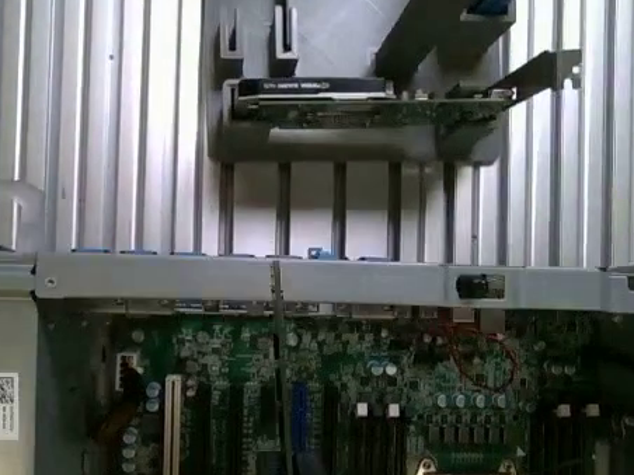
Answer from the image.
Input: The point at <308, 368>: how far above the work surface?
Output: about 17mm
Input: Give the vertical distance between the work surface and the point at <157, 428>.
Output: about 19mm
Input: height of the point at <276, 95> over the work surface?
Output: about 82mm
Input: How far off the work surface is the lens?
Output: about 382mm
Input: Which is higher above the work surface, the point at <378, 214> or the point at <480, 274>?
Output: the point at <480, 274>
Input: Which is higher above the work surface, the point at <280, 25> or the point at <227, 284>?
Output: the point at <227, 284>
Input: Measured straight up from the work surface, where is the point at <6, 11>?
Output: about 0mm
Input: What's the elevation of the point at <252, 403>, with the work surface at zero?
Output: about 16mm
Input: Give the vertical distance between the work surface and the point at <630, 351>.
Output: about 53mm
